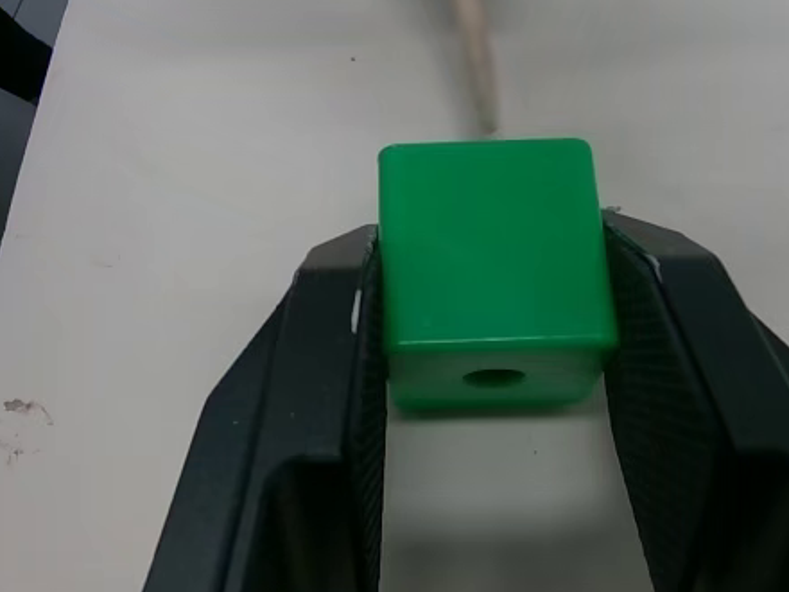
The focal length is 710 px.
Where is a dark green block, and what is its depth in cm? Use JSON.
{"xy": [492, 264], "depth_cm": 8.4}
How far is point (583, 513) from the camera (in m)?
0.094
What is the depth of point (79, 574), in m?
0.092
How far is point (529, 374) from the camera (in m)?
0.088
